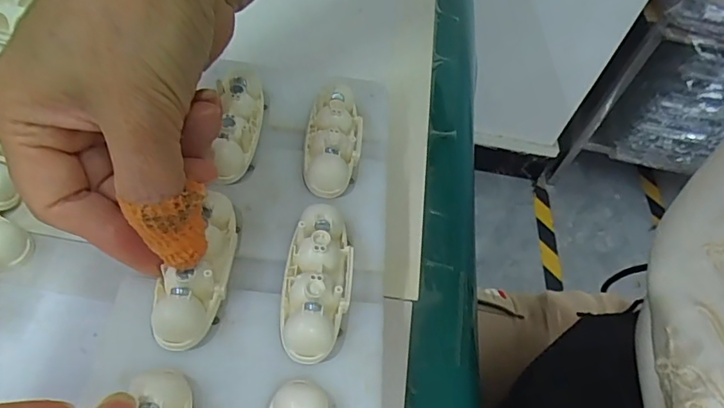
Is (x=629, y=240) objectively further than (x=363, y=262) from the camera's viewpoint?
Yes

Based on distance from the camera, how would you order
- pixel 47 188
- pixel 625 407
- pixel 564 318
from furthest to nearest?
pixel 564 318, pixel 625 407, pixel 47 188

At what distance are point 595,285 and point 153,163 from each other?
4.120 feet

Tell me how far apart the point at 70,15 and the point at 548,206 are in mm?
1367

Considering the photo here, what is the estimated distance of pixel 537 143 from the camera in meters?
1.306

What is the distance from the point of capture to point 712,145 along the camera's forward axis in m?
1.187

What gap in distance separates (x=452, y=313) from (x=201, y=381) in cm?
10.8

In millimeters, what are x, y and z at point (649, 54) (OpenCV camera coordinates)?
(621, -323, 1097)

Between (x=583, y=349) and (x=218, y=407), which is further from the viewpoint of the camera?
(x=583, y=349)

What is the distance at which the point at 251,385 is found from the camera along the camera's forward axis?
176 mm

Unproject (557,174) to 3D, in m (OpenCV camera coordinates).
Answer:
(0.524, -0.078, 1.361)

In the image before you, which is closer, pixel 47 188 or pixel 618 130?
pixel 47 188

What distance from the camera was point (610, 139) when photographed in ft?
4.151

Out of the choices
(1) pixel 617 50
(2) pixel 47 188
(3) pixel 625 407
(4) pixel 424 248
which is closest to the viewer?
(2) pixel 47 188

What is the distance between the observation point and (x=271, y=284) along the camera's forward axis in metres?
0.200

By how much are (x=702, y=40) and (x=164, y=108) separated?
3.846 ft

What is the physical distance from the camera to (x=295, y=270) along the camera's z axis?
198mm

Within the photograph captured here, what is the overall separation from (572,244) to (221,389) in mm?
1300

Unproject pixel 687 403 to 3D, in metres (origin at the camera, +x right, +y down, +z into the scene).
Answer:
(0.116, 0.071, 0.181)

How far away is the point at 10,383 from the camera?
0.597 ft

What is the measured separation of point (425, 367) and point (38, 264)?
6.42 inches

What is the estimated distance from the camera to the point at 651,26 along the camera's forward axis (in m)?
1.037

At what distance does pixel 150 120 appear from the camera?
0.495ft
